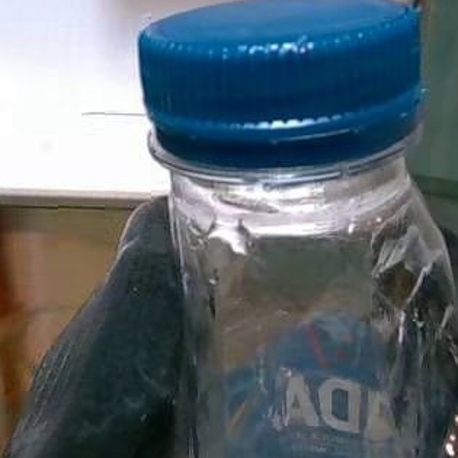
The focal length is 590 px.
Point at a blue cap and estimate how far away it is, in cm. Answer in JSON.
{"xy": [297, 80], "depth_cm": 5.9}
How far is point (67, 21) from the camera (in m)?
0.357
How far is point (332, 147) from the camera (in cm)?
6.3
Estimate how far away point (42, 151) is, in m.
0.379
